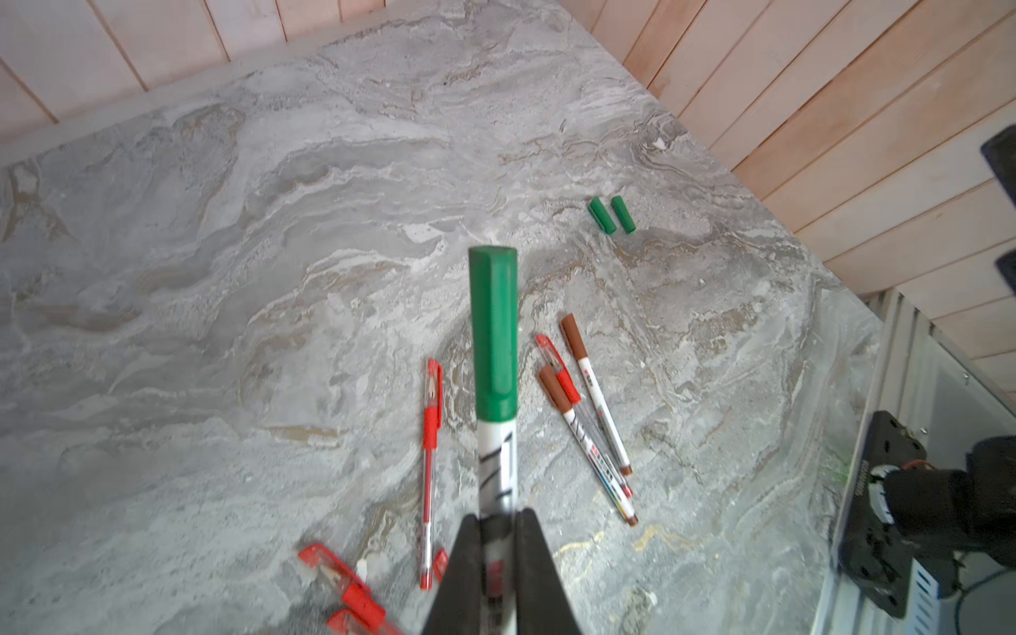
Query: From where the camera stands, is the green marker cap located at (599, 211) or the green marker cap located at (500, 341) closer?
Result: Between the green marker cap located at (599, 211) and the green marker cap located at (500, 341), the lens is nearest to the green marker cap located at (500, 341).
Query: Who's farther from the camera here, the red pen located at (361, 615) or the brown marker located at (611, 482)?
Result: Of the red pen located at (361, 615) and the brown marker located at (611, 482), the camera is farther from the brown marker.
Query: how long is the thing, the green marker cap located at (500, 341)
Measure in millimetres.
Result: Lengthwise, the green marker cap located at (500, 341) comes in at around 33 mm.
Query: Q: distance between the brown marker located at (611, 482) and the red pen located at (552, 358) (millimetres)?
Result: Going straight from the brown marker located at (611, 482) to the red pen located at (552, 358) covers 107 mm.
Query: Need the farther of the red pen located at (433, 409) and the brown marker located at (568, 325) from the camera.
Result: Ranking the red pen located at (433, 409) and the brown marker located at (568, 325) by depth, the farther comes out as the brown marker.
